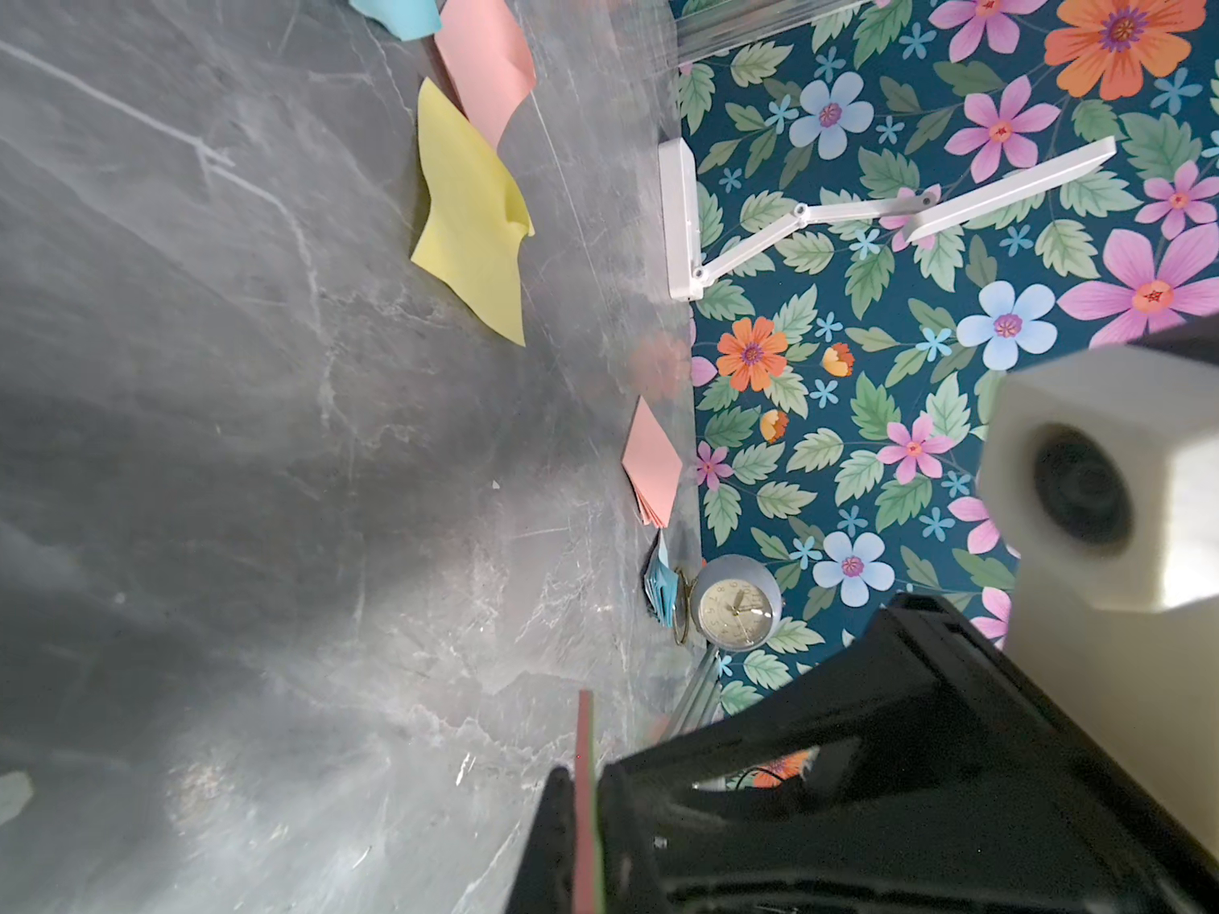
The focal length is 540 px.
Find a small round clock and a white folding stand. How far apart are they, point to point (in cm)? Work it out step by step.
Small round clock: at (737, 598), depth ≈ 52.4 cm
White folding stand: at (935, 216), depth ≈ 46.8 cm
Difference across the image ≈ 35.9 cm
Depth difference = 52.4 − 46.8 = 5.6 cm
Distance = √(difference across the image² + depth difference²) = √(35.9² + 5.6²) = 36.3 cm
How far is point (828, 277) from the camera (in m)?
0.653
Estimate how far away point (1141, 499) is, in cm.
7.3
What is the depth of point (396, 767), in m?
0.186
